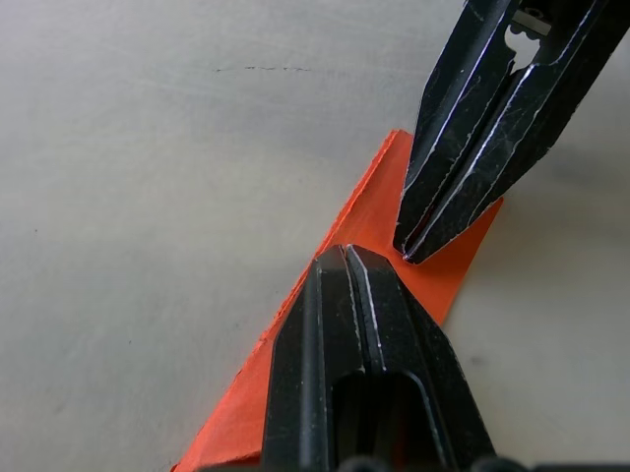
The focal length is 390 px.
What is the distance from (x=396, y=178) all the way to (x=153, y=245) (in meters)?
0.073

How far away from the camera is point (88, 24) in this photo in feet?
0.464

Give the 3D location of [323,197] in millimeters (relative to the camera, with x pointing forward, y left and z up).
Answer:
(115, -3, 11)

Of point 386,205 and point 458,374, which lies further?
point 386,205

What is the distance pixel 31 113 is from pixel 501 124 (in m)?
0.139

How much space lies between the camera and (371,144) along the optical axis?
12.4cm

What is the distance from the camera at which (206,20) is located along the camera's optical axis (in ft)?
0.476

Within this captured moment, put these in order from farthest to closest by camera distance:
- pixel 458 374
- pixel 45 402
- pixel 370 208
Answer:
pixel 370 208 → pixel 45 402 → pixel 458 374

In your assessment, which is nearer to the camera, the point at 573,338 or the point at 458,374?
the point at 458,374

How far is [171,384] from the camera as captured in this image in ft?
0.294

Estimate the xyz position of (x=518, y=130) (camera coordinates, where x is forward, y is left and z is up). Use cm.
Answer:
(8.5, -4.5, 2.3)

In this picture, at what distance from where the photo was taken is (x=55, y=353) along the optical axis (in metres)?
0.092

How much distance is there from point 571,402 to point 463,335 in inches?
1.20

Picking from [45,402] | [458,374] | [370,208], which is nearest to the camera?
[458,374]

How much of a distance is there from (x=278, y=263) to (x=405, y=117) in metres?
0.067

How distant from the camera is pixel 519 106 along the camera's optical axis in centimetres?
8.4

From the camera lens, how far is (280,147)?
0.122 meters

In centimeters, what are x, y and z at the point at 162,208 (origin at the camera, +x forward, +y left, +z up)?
(11.0, 4.3, 0.8)

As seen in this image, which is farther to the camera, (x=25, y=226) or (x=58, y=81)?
(x=58, y=81)

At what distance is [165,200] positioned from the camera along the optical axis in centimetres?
11.2

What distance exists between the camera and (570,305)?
0.348ft

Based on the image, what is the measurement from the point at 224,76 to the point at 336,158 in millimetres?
51
